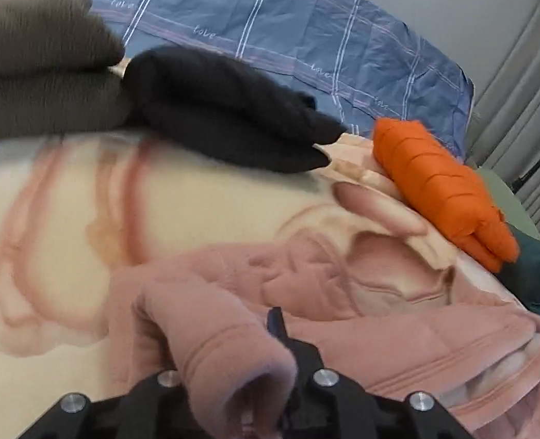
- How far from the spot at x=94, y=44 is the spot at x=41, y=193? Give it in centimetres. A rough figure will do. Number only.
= 14
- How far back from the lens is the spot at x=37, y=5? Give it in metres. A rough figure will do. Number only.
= 0.17
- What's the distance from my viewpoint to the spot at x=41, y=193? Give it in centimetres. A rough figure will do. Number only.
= 19
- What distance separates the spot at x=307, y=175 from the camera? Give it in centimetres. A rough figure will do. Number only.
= 38
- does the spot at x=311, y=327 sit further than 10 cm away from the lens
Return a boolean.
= True
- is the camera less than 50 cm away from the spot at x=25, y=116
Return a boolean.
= True
